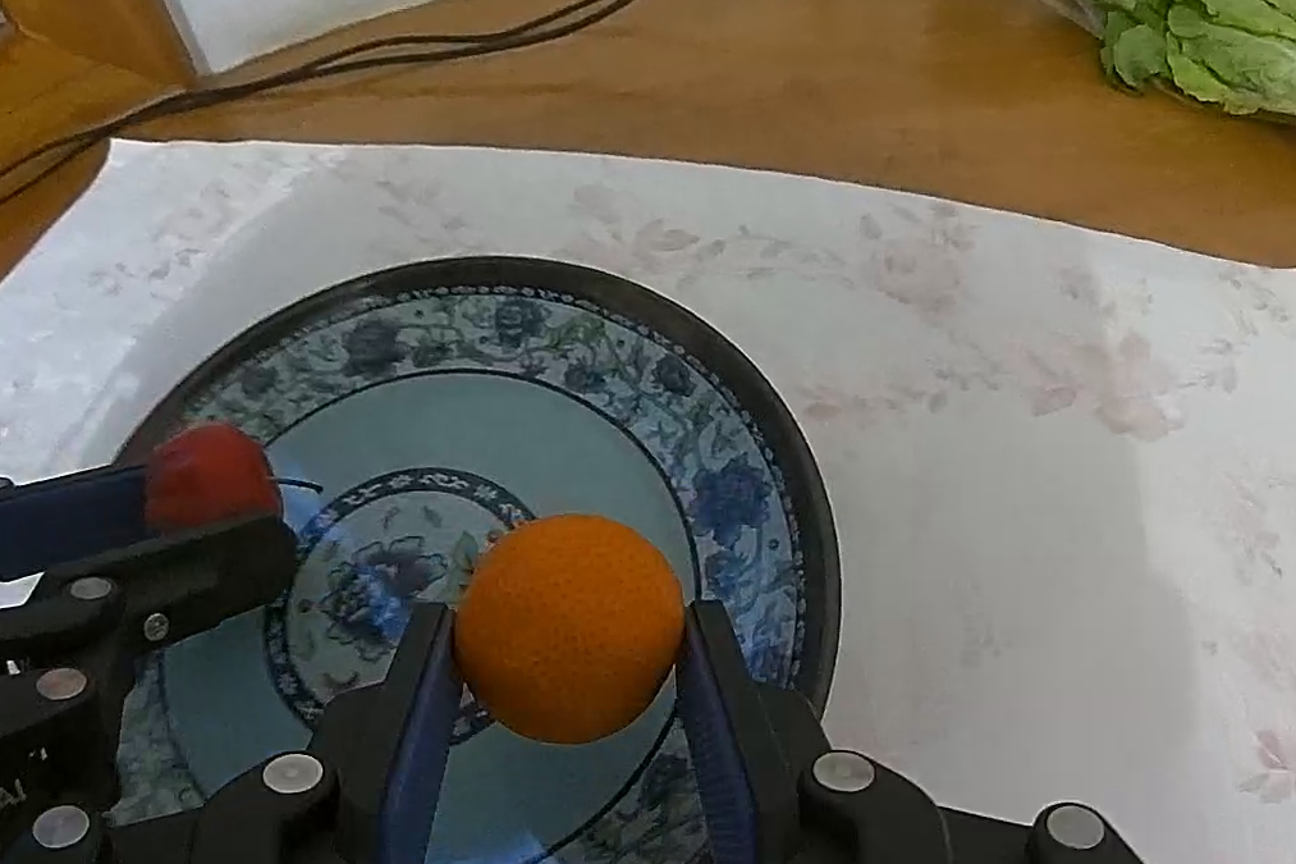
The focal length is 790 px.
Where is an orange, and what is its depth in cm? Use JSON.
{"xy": [575, 611], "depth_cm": 10.4}
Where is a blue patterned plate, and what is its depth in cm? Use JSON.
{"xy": [440, 402], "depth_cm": 19.2}
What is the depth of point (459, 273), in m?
0.20
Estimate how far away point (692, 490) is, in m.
0.16
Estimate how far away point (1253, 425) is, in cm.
14.9
